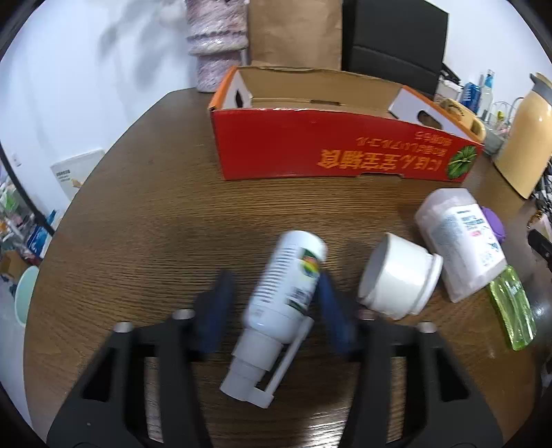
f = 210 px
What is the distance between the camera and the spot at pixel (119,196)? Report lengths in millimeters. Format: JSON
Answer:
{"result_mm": 177}
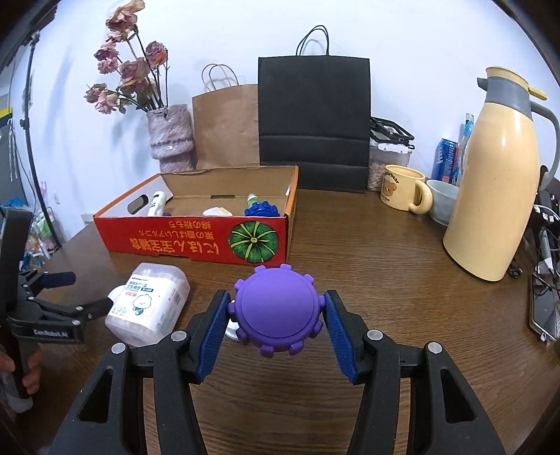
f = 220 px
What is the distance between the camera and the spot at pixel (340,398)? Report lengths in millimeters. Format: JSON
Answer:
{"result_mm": 125}
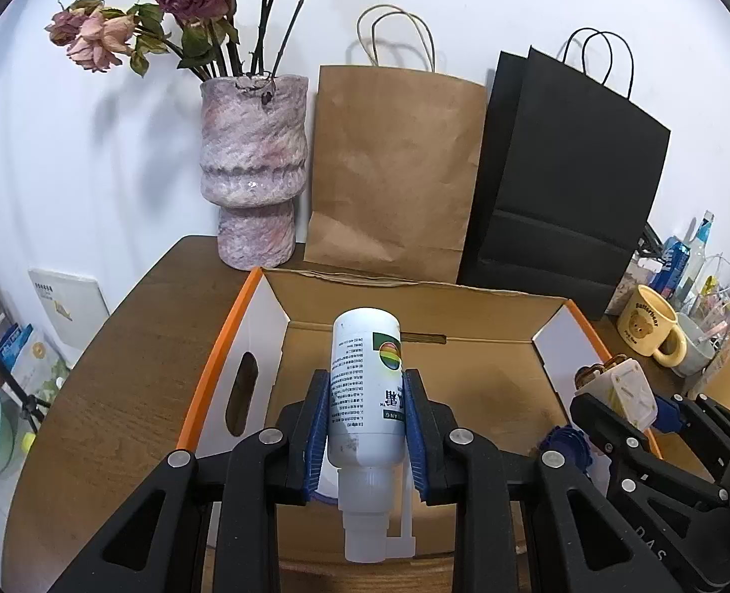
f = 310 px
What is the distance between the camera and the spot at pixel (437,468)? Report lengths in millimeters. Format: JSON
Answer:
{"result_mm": 65}
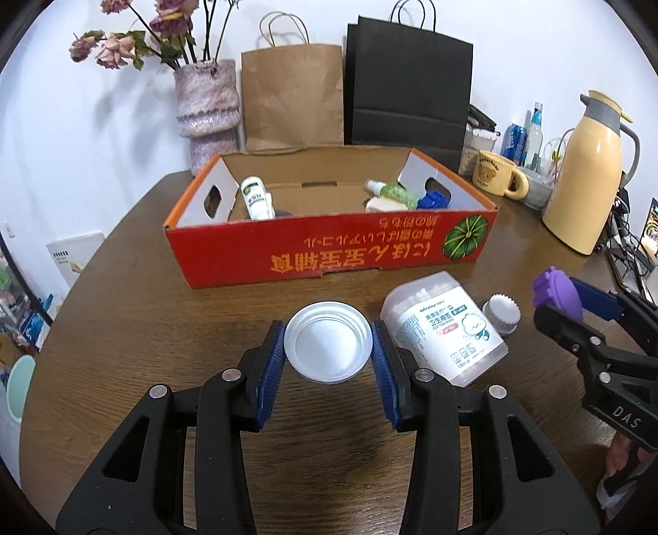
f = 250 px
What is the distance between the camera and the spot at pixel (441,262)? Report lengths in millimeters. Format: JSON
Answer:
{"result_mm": 257}
